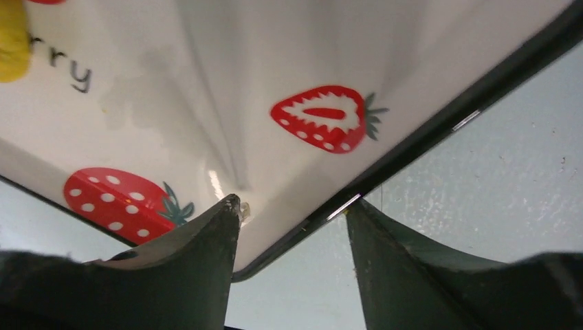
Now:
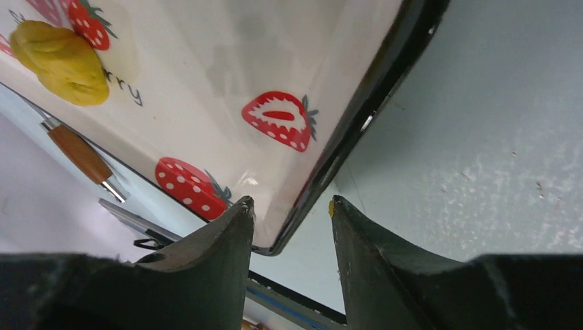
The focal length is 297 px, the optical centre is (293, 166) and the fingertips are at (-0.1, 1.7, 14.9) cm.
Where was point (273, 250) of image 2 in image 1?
[246, 274]
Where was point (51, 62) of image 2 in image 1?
out of view
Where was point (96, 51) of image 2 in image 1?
[27, 5]
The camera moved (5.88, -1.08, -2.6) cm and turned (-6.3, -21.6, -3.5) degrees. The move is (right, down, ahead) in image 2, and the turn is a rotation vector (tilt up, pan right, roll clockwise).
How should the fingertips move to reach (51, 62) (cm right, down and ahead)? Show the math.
Same point in image 1: out of view, so can't triangulate
Depth by eye ≈ 15.4 cm
Right of the camera ≈ -12.7 cm
Down from the camera ≈ -5.5 cm
From the fingertips = (right, down, depth) − fingertips = (-12.7, -5.5, 15.4) − (-0.1, 1.7, 14.9) = (-12.6, -7.2, 0.5) cm
Between the fingers? no
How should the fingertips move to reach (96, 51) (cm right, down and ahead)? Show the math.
Same point in image 1: (27, 5)
Lens distortion: small
Corrected for the turn = (27, 5) rotated by (6.3, 21.6, 3.5) degrees = (183, -11)
Shift in x = 183 − 96 = 87 px
Pixels from centre = 183 − 293 = -110 px
Depth = (focal length × move right − pixels from centre × move ahead) / shift = (297 × 5.88 − (-110) × (-2.6)) / 87 = (1746.36 − 286) / 87 = 1460.36 / 87 = 16.8 cm
Right of the camera ≈ -11.3 cm
Down from the camera ≈ -6.6 cm
From the fingertips = (right, down, depth) − fingertips = (-11.3, -6.6, 16.8) − (-0.1, 1.7, 14.9) = (-11.2, -8.3, 1.9) cm
Between the fingers? no
